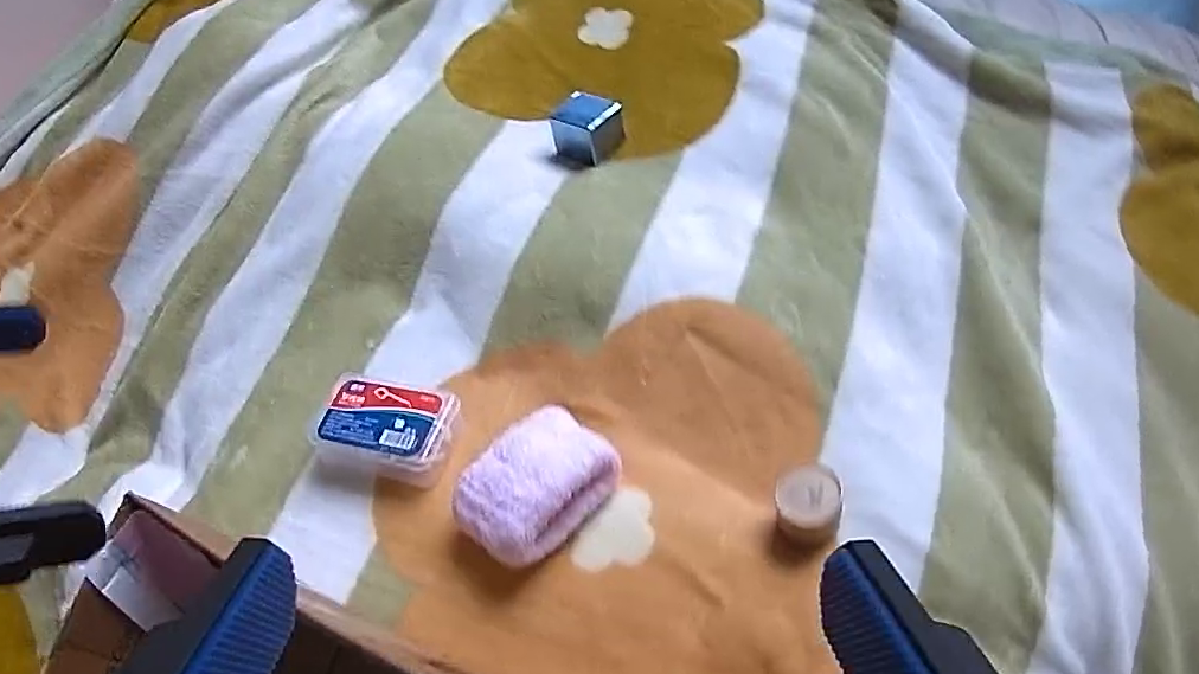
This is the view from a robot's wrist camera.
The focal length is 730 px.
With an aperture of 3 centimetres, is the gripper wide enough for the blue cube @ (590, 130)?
No.
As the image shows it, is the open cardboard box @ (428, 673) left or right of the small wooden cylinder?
Left.
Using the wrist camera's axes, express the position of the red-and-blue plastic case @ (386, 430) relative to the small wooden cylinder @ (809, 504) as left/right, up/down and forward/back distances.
Left: 21.1 centimetres / up: 2.9 centimetres / forward: 6.2 centimetres.
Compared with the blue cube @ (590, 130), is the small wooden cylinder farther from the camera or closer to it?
Closer.
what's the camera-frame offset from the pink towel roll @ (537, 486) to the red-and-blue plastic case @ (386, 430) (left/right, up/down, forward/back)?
Left: 8.2 centimetres / up: 2.0 centimetres / forward: 5.3 centimetres.
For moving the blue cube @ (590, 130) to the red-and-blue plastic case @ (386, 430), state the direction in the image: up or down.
Down.
